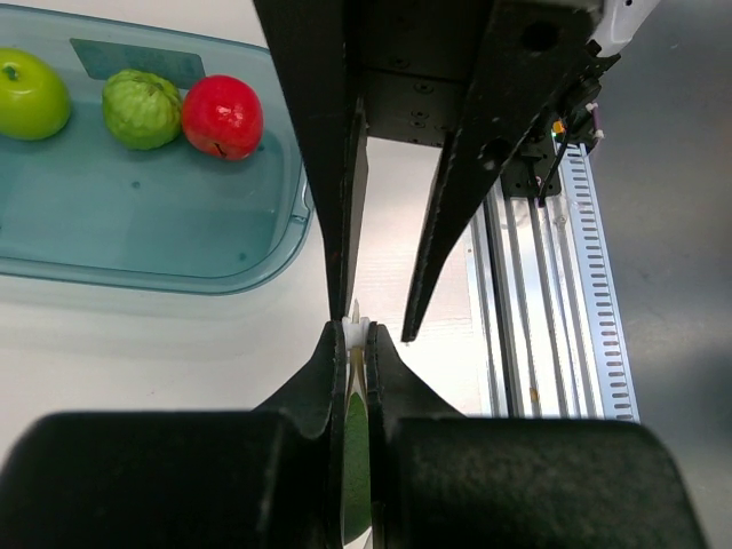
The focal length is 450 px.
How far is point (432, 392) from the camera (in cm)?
8.9
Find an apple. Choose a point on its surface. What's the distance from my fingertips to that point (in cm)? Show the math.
Where the fingertips would meet: pixel (361, 336), depth ≈ 14.9 cm
Apple: pixel (34, 94), depth ≈ 40.7 cm
Forward = object depth - fingertip depth = 40.7 - 14.9 = 25.8 cm
Right of the fingertips ≈ -30.5 cm
Down from the fingertips ≈ -18.9 cm
Total distance = √(forward² + right² + down²) = √(25.8² + (-30.5)² + (-18.9)²) = 44.2 cm
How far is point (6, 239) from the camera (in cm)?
42.6
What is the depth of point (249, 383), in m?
0.424
